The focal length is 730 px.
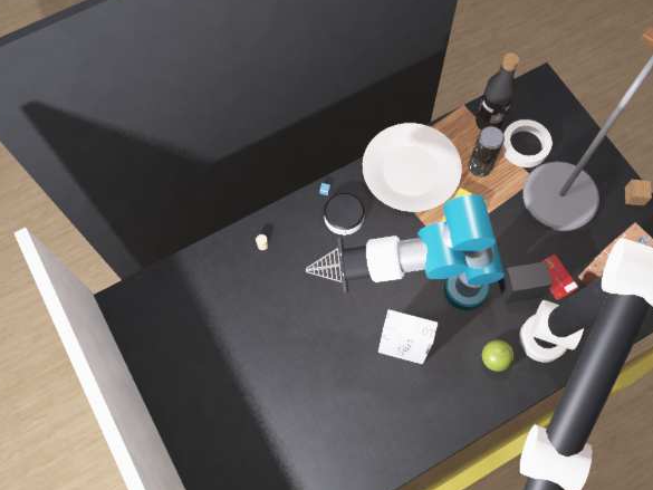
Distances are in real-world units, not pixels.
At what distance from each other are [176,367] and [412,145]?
0.694 m

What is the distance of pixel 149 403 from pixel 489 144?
0.848 meters

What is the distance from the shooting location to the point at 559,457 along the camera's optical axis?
3.234 feet

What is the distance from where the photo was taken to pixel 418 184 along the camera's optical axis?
1.577 meters

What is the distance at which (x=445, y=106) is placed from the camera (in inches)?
106.60

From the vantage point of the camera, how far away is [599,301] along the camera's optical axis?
1.033 meters

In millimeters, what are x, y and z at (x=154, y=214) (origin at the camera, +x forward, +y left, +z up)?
(2101, 495, 87)

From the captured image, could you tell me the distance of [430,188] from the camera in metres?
1.573

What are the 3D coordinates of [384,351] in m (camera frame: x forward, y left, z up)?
(1.425, -0.114, -0.208)

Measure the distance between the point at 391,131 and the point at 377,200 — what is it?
0.162 meters

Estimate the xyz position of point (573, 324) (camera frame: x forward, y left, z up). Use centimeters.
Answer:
(119.4, -40.8, -13.1)

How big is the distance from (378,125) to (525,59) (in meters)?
0.794

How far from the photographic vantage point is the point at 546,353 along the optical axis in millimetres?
1407

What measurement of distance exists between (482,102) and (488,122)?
0.173ft

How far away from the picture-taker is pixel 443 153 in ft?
5.231

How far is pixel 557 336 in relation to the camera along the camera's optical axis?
4.316 ft

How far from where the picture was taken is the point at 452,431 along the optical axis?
1390mm
